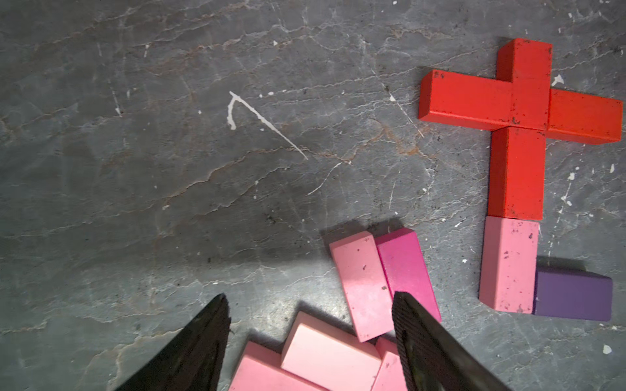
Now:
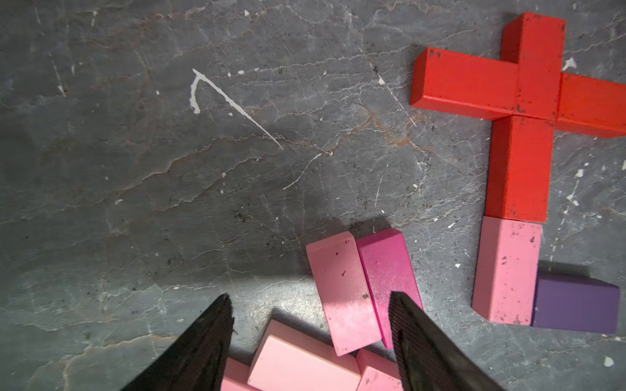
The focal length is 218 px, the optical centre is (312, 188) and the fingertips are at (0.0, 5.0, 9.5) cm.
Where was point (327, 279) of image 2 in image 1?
[350, 272]
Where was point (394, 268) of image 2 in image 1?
[408, 263]
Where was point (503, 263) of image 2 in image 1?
[505, 257]
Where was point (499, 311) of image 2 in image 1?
[503, 301]
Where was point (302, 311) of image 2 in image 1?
[326, 303]
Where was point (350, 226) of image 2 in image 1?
[367, 226]
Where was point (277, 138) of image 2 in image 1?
[302, 150]
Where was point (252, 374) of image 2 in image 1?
[285, 359]
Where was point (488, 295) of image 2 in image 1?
[493, 287]
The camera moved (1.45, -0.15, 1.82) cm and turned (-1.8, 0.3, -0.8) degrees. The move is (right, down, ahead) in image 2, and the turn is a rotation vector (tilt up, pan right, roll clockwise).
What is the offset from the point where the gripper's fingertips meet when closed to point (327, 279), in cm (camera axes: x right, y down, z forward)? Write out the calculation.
In image 1: (350, 272)
Lens distortion: small
Corrected for the turn = (350, 272) rotated by (1.8, -0.3, 0.8) degrees = (347, 265)
Parallax in x = 347 − 327 = 20 px
Pixels from centre = 347 − 312 = 35 px
Depth = (focal length × move right − pixels from centre × move ahead) ÷ parallax = (218 × 1.45 − 35 × 1.82) ÷ 20 = (316.1 − 63.7) ÷ 20 = 252.4 ÷ 20 = 12.6 cm
Right of the camera ≈ 0.9 cm
Down from the camera ≈ 4.9 cm
Offset = (right, down, depth) − fingertips = (0.9, 4.9, 12.6) − (0.0, 5.0, 9.5) = (0.9, -0.1, 3.1) cm
Would closing now pinch that exact spot? no
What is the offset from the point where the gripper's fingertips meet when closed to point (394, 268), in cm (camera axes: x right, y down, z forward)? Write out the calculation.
In image 1: (408, 263)
Lens distortion: small
Corrected for the turn = (408, 263) rotated by (1.8, -0.3, 0.8) degrees = (405, 257)
Parallax in x = 405 − 394 = 11 px
Pixels from centre = 405 − 312 = 93 px
Depth = (focal length × move right − pixels from centre × move ahead) ÷ parallax = (218 × 1.45 − 93 × 1.82) ÷ 11 = (316.1 − 169.26) ÷ 11 = 146.84 ÷ 11 = 13.3 cm
Right of the camera ≈ 5.0 cm
Down from the camera ≈ 4.7 cm
Offset = (right, down, depth) − fingertips = (5.0, 4.7, 13.3) − (0.0, 5.0, 9.5) = (5.0, -0.3, 3.8) cm
Would closing now pinch that exact spot? no
